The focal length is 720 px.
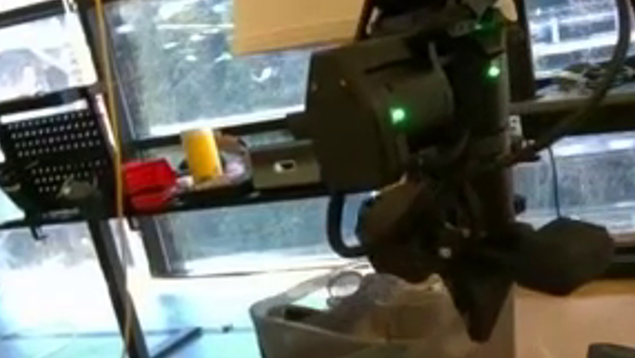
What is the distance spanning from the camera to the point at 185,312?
4.028 meters

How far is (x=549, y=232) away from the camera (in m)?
0.425

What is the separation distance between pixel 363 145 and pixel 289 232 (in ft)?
12.339

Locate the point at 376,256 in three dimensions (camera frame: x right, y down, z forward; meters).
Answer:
(0.038, 0.049, 0.450)

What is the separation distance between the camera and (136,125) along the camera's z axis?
4149mm

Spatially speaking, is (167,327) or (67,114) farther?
(167,327)

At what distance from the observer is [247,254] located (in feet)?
14.152

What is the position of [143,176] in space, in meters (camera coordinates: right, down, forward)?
(-0.614, 0.000, 2.741)

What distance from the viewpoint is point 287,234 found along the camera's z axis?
4152 mm

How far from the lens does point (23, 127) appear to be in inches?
105.28

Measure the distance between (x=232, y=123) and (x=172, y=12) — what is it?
61.9 centimetres

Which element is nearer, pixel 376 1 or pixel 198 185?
pixel 376 1

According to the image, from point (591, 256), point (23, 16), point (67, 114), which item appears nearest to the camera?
point (591, 256)

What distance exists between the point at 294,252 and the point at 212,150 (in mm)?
1407

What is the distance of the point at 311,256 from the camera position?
13.513ft

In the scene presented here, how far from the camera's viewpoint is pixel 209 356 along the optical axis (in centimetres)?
329.5

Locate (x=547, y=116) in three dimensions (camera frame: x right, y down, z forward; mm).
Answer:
(419, -115, 1282)

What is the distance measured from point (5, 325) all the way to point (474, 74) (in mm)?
4481

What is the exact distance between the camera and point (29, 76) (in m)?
4.380

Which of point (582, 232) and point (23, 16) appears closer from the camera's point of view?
point (582, 232)

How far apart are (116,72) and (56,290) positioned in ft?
4.799

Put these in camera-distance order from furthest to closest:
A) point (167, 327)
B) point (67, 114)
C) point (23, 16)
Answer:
point (23, 16) > point (167, 327) > point (67, 114)

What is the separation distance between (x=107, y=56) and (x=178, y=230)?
1061 mm
